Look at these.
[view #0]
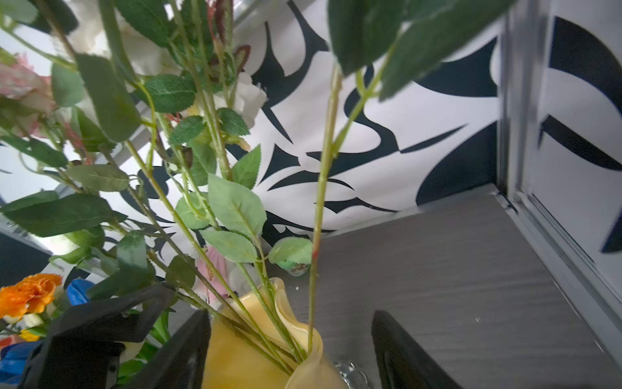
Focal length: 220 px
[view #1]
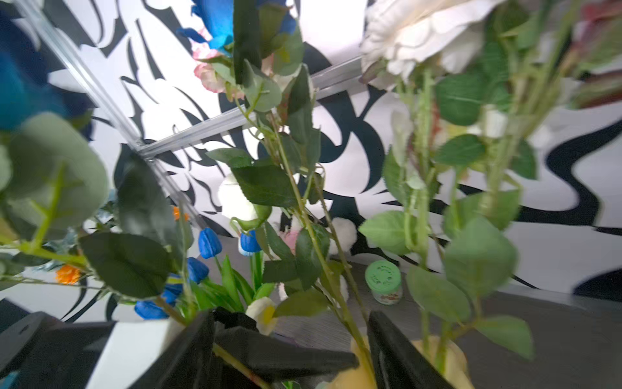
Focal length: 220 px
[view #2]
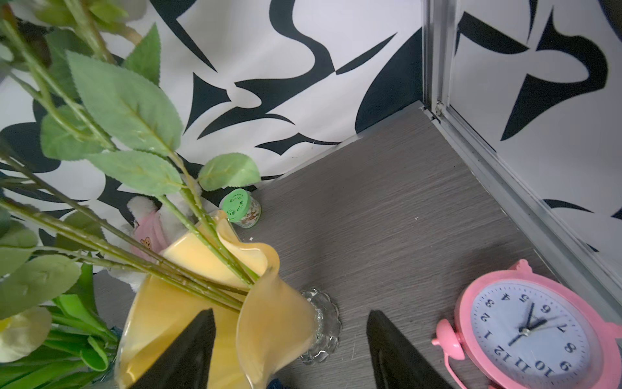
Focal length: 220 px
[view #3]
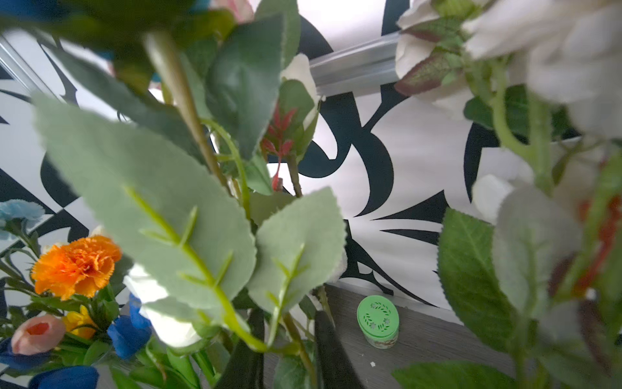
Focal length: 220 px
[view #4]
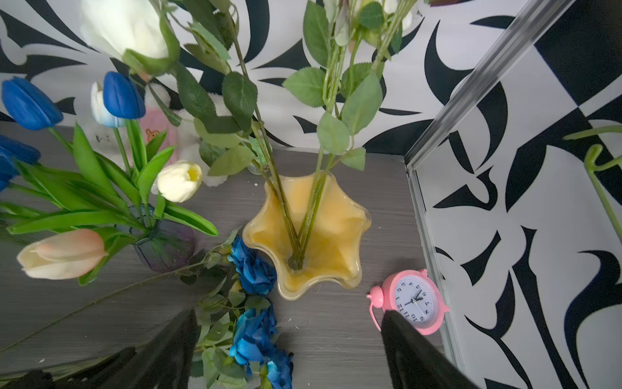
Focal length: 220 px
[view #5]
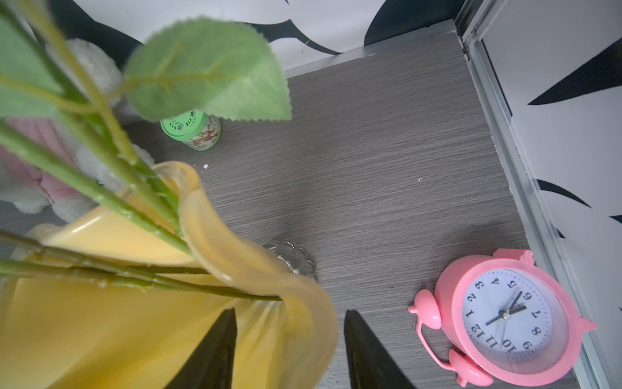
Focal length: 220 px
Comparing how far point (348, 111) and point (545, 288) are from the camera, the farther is point (348, 111).
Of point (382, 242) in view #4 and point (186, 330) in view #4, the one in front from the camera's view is point (186, 330) in view #4.
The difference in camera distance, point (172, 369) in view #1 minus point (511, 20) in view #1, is -52 mm.
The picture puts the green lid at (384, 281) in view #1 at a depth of 432 mm.
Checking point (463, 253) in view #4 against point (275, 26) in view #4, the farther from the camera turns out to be point (463, 253) in view #4.
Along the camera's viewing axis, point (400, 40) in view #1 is 125 mm out.
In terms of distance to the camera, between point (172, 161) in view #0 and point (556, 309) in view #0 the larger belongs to point (556, 309) in view #0.
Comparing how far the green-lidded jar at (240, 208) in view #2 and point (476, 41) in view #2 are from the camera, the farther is the green-lidded jar at (240, 208) in view #2.
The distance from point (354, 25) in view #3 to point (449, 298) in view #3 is 220 mm.
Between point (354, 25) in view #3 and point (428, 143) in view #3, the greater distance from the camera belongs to point (428, 143) in view #3.
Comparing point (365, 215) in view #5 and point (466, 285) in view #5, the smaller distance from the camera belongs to point (466, 285) in view #5.
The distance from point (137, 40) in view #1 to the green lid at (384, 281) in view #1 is 725 mm.
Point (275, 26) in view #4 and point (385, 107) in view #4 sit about 281 mm from each other.
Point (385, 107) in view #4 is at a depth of 495 mm.
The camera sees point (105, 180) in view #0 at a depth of 215 mm.
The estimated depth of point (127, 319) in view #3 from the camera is 245 mm.
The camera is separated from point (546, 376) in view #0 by 238 mm.
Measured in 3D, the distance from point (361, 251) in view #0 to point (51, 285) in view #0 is 526 mm.
